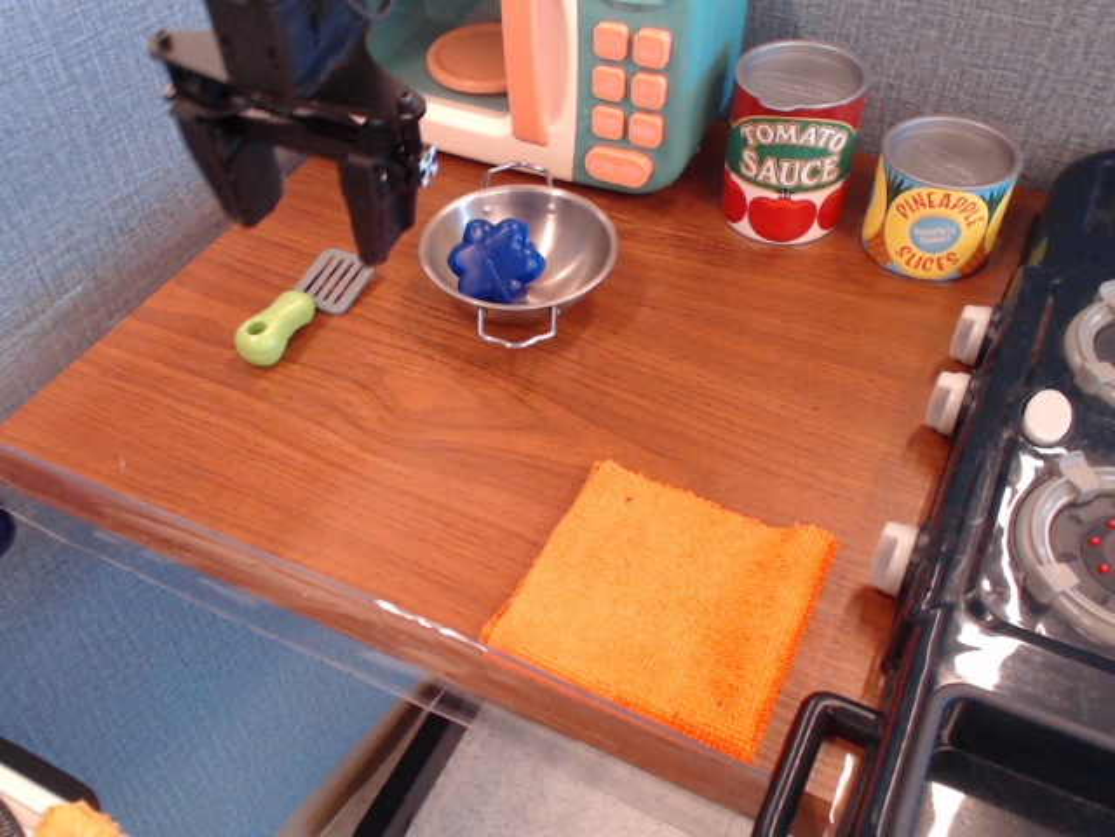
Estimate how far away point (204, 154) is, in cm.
36.7
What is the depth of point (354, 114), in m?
0.330
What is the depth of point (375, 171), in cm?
33.8
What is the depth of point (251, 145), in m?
0.381
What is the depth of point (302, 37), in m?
0.322
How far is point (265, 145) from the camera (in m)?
0.389
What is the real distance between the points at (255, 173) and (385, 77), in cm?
7.8
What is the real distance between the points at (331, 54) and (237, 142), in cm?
5.6
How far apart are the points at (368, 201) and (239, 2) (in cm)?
7.0
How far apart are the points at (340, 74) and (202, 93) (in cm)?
5.3
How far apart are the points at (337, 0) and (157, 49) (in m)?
0.066
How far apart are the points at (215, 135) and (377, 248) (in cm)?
6.6
